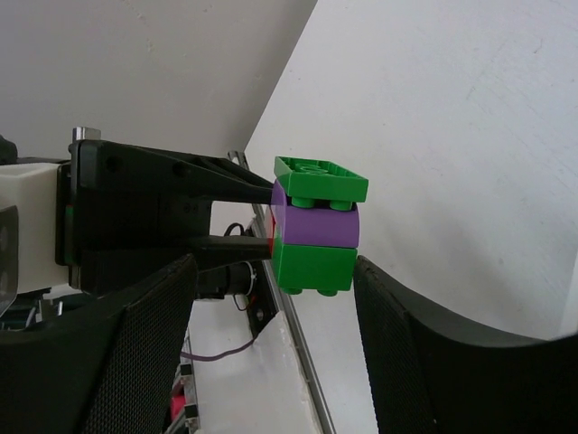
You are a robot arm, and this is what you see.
Can you say whether moving the gripper left would take it away from the purple lego @ column 305, row 226? Answer: yep
As the camera sees it, how much left or right, up or down, and forward or back does the purple lego @ column 305, row 226 need to travel to get to the green plastic brick @ column 308, row 180? Answer: 0.0 in to the right, 0.7 in up, 0.2 in back
